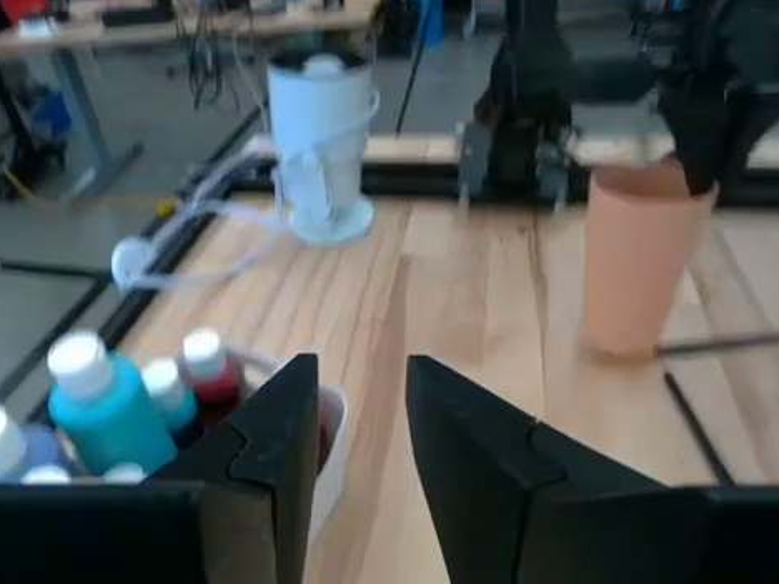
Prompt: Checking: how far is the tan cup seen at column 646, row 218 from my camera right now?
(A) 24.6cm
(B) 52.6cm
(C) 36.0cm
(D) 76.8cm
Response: C

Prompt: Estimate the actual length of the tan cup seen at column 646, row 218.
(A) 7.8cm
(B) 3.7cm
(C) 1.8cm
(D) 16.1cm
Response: D

